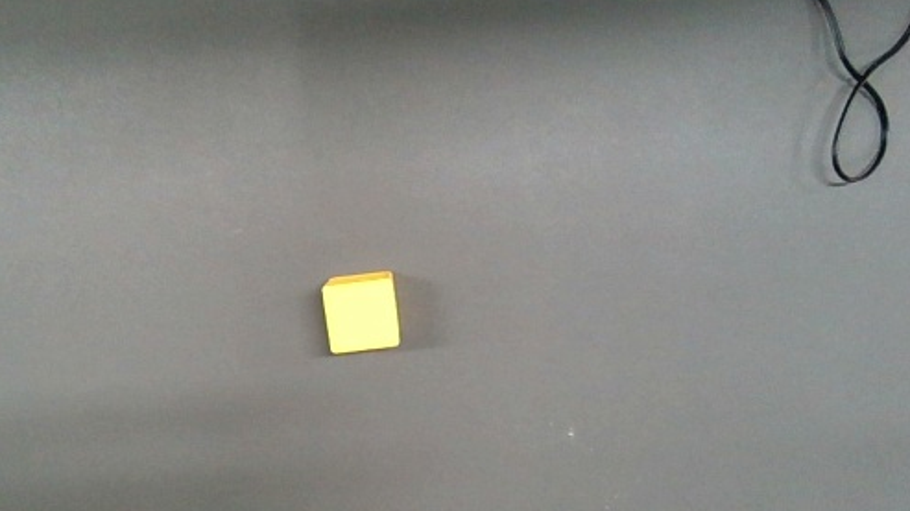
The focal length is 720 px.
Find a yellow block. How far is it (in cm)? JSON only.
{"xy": [359, 301], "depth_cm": 51.0}
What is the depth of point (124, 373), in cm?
58.5
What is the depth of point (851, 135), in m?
0.516
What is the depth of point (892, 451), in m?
0.559
